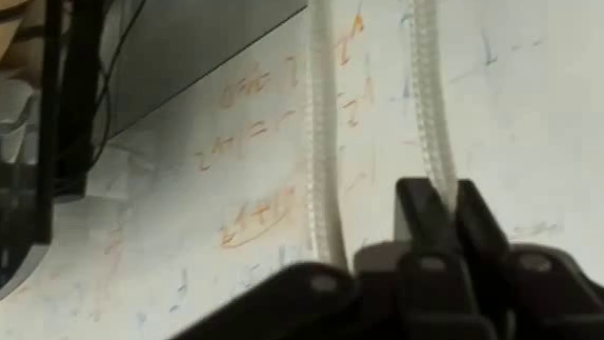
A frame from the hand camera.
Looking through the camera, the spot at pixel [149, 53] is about 130 centimeters away.
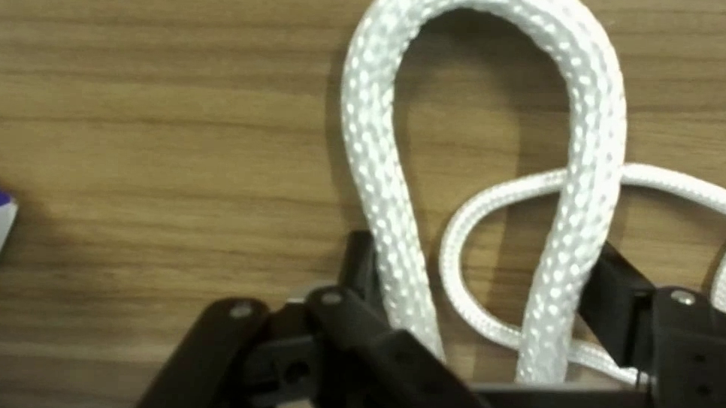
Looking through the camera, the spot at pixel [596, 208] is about 14 centimeters away.
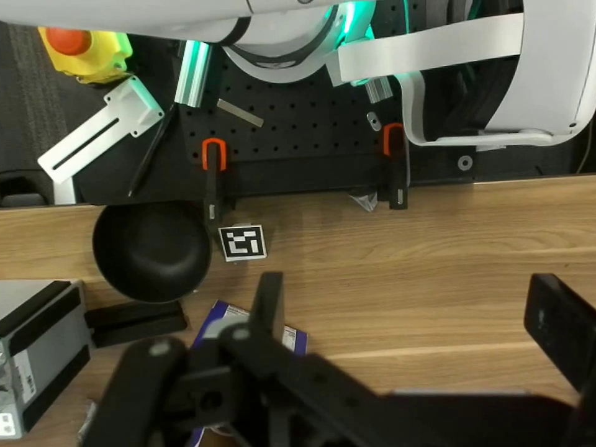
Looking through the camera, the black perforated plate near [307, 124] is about 58 centimeters away.
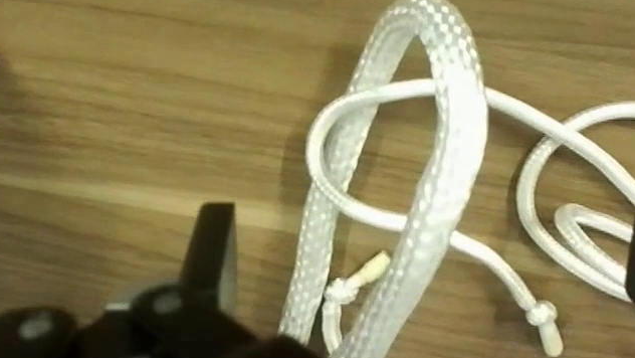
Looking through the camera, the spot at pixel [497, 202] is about 29 centimeters away.
